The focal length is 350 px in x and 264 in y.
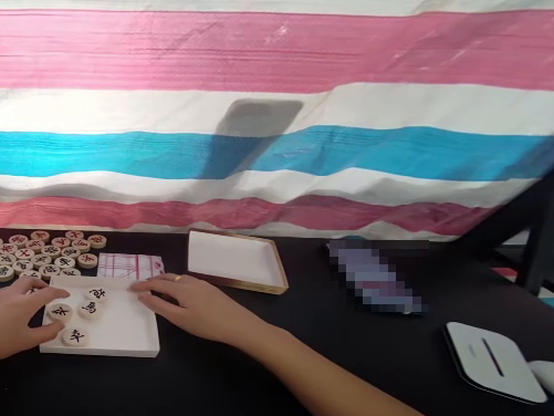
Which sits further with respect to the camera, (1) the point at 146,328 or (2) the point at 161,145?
(2) the point at 161,145

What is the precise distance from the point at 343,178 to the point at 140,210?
268mm

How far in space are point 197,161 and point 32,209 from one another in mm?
242

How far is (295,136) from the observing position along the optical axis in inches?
19.61

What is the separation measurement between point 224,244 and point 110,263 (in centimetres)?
18.4

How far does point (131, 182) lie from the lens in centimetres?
42.9

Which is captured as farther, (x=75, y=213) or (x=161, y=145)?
(x=75, y=213)

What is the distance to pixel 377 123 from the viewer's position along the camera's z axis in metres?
0.519

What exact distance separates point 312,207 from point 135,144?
31.8cm

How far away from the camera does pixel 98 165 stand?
39.4cm

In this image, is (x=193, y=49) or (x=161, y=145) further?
(x=161, y=145)

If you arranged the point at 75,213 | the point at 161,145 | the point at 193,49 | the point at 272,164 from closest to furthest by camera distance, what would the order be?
the point at 193,49, the point at 161,145, the point at 75,213, the point at 272,164

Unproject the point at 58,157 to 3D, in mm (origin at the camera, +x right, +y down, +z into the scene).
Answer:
(-226, -86, 360)

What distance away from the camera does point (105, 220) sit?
0.479 metres

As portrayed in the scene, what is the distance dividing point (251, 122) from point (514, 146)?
0.336 metres

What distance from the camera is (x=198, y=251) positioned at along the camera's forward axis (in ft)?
1.712

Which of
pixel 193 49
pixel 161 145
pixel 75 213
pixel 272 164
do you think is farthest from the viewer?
pixel 272 164

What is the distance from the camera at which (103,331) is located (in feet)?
1.029

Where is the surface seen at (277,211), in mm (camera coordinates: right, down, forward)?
(2, 7, 614)

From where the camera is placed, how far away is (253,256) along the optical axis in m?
0.562

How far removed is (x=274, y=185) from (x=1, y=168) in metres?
0.354

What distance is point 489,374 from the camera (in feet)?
1.620

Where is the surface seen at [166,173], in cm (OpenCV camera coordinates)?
(-11.8, -6.1, 43.4)
